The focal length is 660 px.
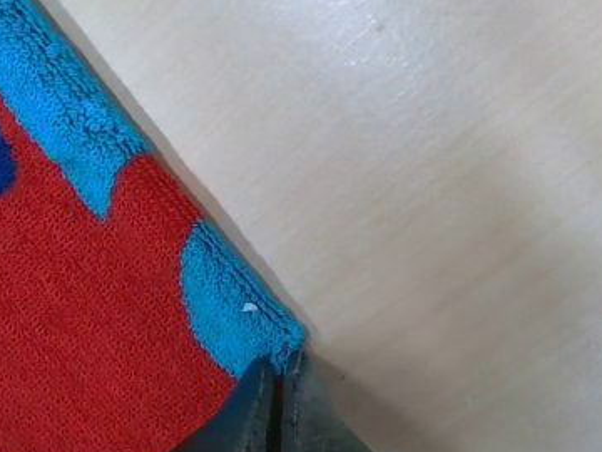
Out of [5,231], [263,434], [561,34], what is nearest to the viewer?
[263,434]

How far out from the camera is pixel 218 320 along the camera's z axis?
144 mm

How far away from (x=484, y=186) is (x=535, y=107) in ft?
0.059

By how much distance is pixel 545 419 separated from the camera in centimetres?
13.7

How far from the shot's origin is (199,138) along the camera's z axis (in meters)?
0.145

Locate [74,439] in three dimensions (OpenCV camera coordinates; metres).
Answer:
(-0.055, 0.051, 0.156)

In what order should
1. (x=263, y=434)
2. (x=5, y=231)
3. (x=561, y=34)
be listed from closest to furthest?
(x=263, y=434) < (x=561, y=34) < (x=5, y=231)

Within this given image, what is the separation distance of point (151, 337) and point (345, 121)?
64 mm

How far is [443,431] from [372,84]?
0.248ft

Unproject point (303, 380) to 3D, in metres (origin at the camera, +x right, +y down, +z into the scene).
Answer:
(0.000, 0.029, 0.123)

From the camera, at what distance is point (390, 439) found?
14.4 cm

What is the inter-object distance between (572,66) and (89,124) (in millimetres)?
99

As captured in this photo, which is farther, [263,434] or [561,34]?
[561,34]

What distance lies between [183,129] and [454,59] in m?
0.058

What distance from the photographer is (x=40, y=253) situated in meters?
0.152

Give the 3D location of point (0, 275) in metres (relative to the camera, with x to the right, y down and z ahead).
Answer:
(-0.070, 0.012, 0.154)

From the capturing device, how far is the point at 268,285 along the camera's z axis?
0.479ft

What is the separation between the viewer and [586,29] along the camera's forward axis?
129 mm

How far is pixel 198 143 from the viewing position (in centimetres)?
14.6

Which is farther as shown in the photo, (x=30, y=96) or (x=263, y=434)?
(x=30, y=96)

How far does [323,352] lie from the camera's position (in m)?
0.145

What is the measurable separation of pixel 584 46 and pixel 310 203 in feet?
0.203
